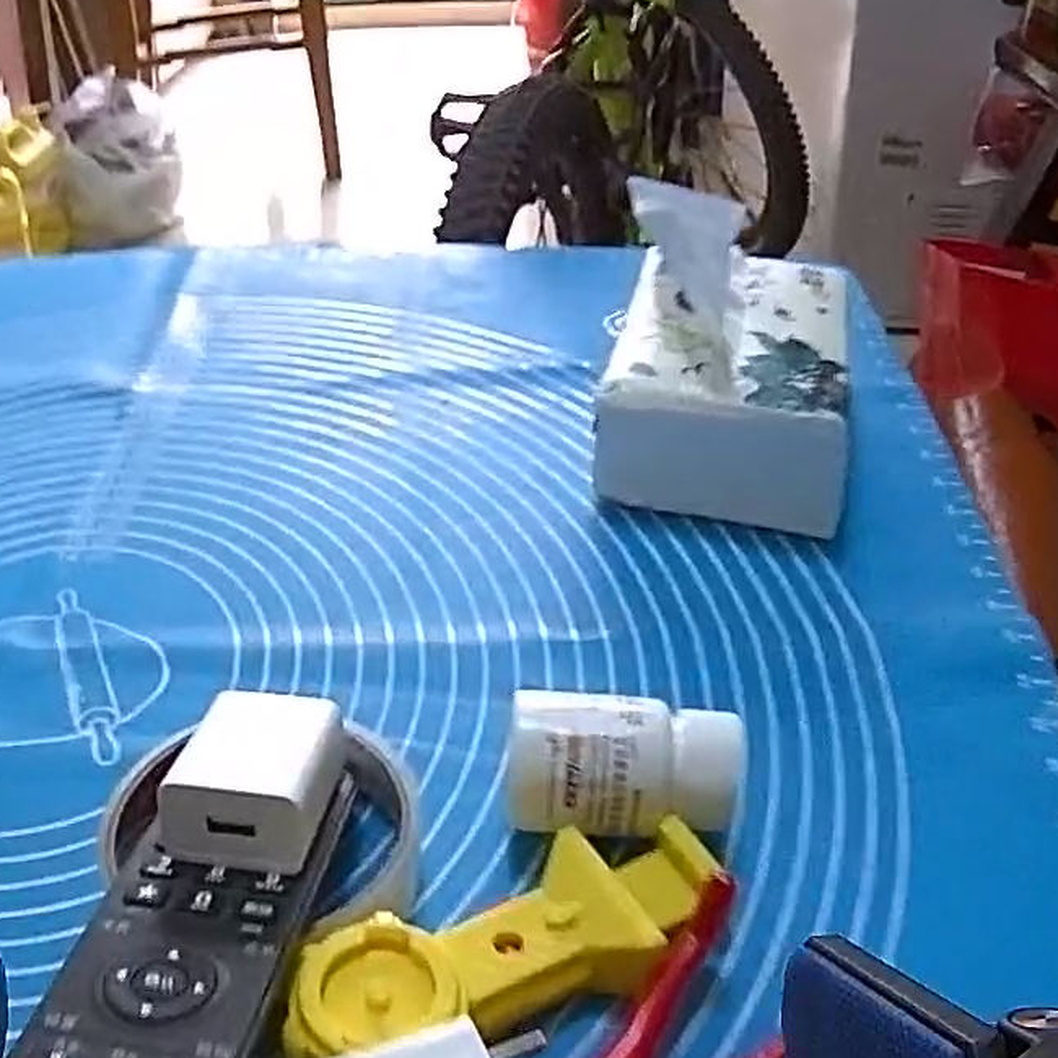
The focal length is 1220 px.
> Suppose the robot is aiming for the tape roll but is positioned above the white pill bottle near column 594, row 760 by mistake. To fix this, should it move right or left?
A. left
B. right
A
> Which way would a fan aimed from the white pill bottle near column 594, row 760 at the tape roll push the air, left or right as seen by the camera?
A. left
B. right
A
